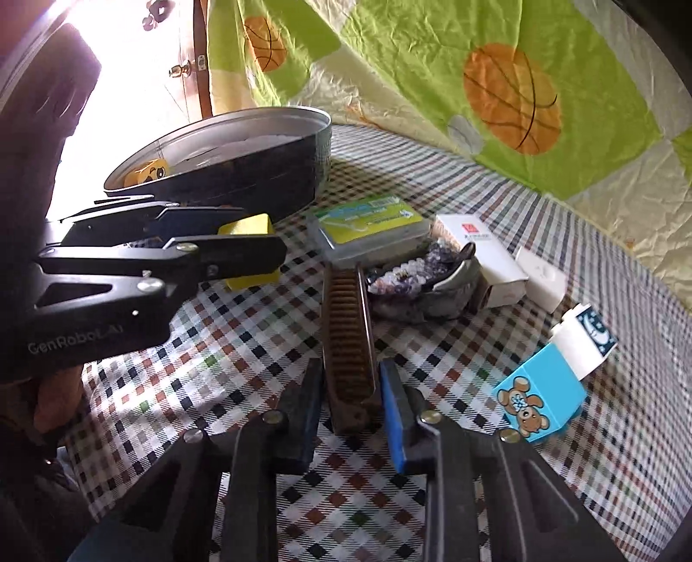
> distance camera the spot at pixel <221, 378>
The camera is 4.8 in from the spot at pixel <221, 378>.
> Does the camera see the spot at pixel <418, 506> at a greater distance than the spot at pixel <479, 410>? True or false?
false
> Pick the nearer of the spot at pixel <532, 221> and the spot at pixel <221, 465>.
The spot at pixel <221, 465> sits closer.
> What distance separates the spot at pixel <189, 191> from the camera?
Close to 5.9 in.
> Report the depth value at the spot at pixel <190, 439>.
Looks like 2.4 in.
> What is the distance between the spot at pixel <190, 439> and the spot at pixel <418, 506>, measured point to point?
Around 3.8 in.
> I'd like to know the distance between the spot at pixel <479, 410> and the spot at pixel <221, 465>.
Approximately 4.7 in.
